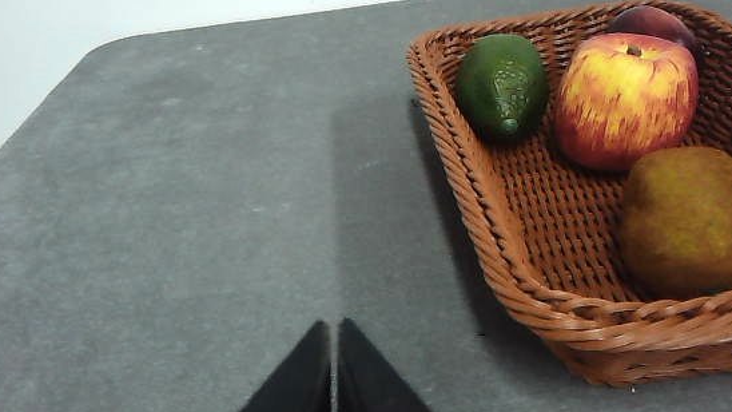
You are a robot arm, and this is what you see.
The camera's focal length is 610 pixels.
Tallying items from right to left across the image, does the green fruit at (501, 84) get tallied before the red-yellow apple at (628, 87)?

No

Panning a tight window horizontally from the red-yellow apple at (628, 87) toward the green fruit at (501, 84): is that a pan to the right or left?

Left

